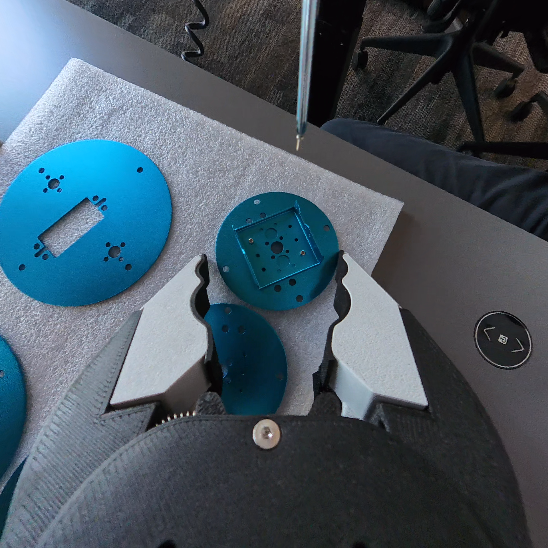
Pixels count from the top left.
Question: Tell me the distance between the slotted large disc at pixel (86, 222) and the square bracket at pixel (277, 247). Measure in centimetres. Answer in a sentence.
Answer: Measured point to point, the slotted large disc at pixel (86, 222) and the square bracket at pixel (277, 247) are 13.3 centimetres apart.

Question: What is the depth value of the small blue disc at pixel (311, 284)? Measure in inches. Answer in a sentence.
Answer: The camera sees the small blue disc at pixel (311, 284) at a depth of 5.7 inches.

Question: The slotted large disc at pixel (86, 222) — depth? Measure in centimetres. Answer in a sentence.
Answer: The distance from the camera to the slotted large disc at pixel (86, 222) is 15.8 centimetres.

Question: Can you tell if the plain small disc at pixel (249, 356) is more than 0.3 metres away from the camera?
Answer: no

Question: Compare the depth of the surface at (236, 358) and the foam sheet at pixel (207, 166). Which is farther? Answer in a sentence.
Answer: Given the surface at (236, 358) and the foam sheet at pixel (207, 166), the farther one from the lens is the foam sheet at pixel (207, 166).

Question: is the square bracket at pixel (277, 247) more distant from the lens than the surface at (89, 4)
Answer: no

